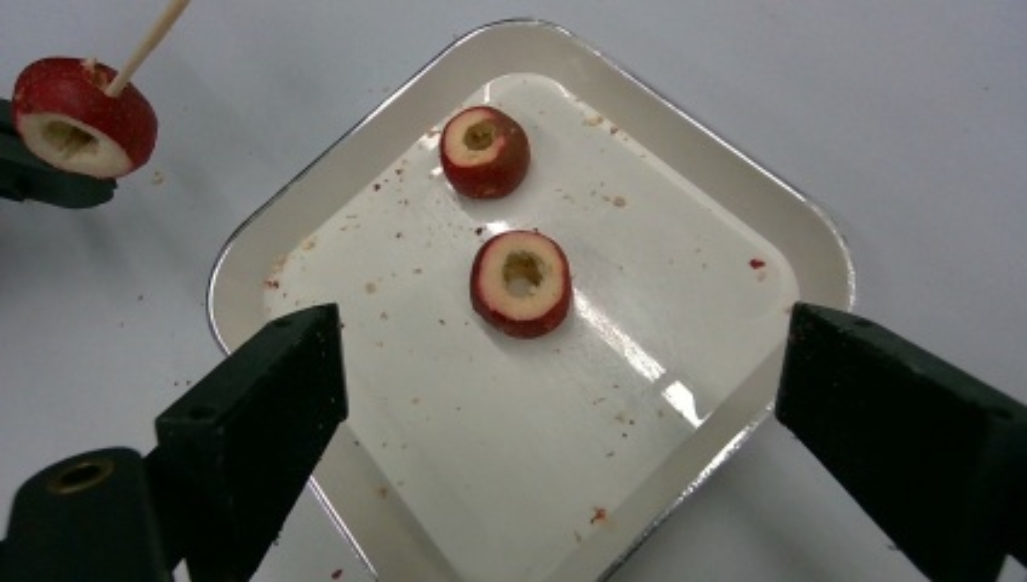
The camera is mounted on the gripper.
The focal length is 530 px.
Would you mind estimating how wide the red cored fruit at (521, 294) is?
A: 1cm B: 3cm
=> B
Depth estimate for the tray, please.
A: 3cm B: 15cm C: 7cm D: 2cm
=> B
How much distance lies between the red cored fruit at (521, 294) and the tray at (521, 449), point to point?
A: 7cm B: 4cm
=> B
